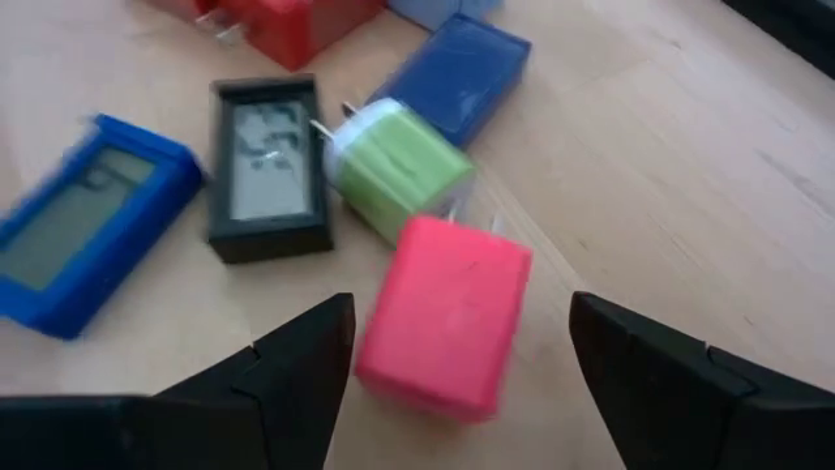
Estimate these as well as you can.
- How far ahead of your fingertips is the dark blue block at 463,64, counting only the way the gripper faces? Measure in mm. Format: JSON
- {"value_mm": 64}
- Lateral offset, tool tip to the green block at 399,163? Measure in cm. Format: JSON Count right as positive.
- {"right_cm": -1.6}
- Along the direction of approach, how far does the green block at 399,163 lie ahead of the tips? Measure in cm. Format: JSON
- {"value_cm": 1.6}
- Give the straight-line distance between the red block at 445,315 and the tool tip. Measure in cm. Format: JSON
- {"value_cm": 1.7}
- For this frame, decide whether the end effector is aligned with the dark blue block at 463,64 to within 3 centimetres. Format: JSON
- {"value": false}
